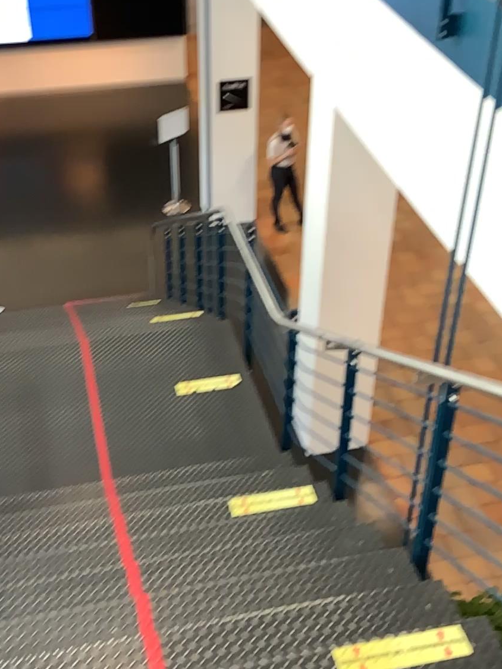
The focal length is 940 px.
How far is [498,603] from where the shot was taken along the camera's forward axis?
9.55 feet

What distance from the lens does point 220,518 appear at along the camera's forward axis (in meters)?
4.25

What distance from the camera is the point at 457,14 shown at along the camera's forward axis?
15.3 ft

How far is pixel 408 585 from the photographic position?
3.34 m

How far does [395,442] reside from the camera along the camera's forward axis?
13.5 feet

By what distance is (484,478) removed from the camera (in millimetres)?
3015

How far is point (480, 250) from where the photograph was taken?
4.82 m

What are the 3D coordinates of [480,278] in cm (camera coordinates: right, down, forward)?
(116, -29, 483)

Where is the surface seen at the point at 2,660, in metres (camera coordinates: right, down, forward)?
(-0.81, 1.06, 3.07)

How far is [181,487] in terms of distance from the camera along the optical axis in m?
4.89

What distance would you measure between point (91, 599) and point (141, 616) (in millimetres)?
1075

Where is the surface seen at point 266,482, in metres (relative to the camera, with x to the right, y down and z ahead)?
(0.07, 0.75, 4.79)

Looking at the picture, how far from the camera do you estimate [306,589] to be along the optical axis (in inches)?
134
